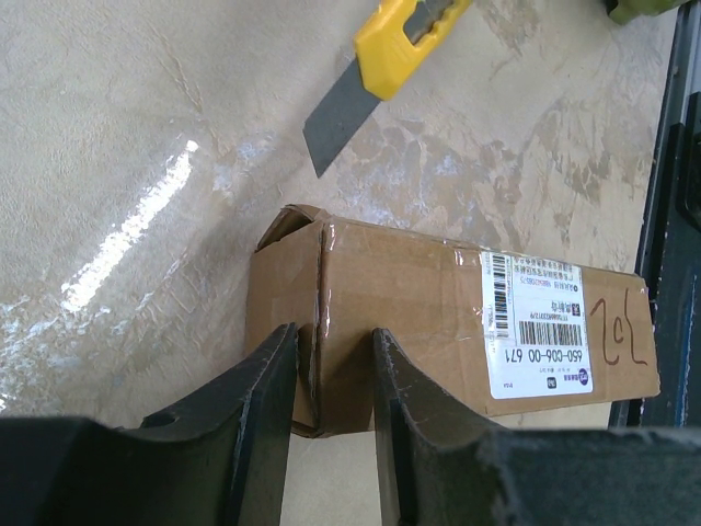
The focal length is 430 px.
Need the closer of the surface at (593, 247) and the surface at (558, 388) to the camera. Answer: The surface at (558, 388)
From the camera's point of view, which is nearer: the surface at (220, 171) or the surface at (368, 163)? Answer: The surface at (220, 171)
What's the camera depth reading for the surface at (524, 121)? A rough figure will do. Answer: 34 cm
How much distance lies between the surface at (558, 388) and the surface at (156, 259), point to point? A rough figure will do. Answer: 19 cm
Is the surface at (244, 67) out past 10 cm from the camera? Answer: Yep
